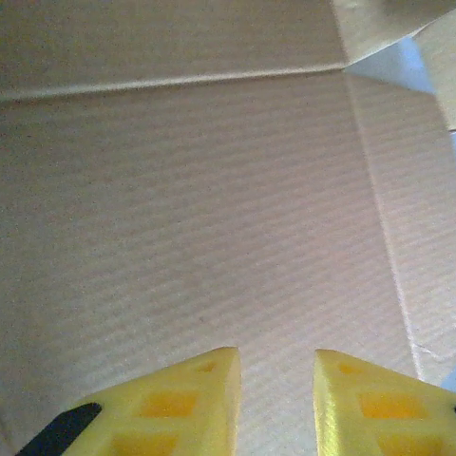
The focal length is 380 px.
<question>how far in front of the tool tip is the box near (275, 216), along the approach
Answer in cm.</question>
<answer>Estimated 5.5 cm.</answer>
